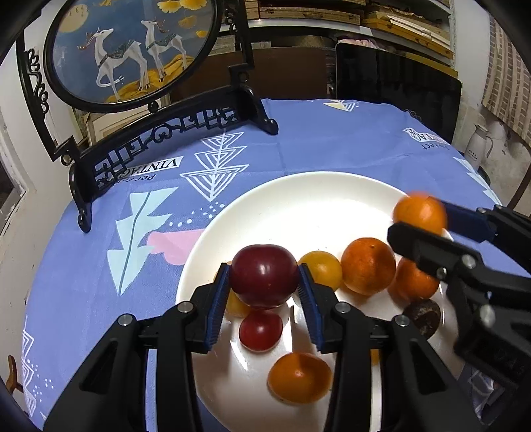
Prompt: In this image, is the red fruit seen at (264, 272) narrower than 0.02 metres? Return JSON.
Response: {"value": false}

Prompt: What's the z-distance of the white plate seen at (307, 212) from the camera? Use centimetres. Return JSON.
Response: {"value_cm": 20.3}

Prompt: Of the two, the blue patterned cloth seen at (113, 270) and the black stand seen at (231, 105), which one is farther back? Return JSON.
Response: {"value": "black stand"}

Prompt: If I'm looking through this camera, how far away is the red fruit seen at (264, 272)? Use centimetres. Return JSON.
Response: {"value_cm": 9.8}

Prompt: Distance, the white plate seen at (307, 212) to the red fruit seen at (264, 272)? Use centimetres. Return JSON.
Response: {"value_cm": 11.8}

